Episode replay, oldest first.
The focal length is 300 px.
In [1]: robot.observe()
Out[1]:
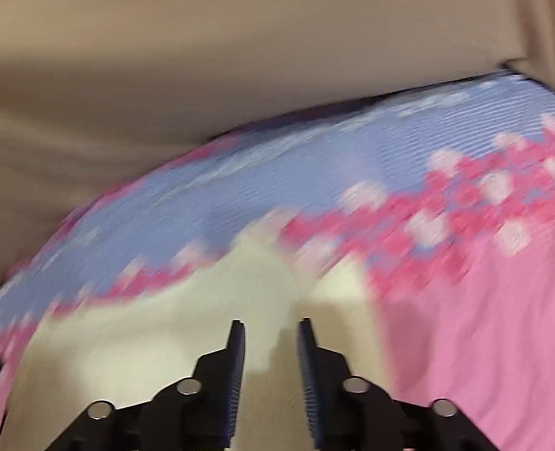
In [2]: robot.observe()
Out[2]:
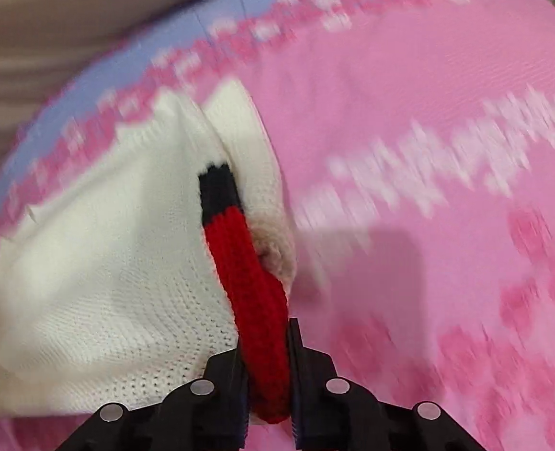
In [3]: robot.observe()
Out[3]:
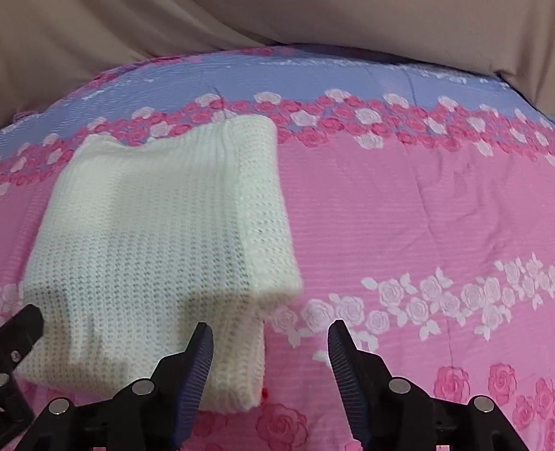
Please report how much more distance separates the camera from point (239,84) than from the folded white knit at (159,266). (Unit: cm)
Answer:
25.3
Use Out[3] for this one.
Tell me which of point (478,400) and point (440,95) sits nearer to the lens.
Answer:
point (478,400)
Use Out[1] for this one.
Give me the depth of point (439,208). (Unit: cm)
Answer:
23.5
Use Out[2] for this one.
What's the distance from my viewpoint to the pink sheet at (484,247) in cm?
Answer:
13.8
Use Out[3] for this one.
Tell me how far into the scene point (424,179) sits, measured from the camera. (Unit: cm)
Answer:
30.7
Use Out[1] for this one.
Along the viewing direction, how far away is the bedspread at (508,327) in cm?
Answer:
15.5
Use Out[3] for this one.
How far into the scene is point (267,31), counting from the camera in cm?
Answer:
49.4
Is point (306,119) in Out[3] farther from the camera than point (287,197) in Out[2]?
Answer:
Yes
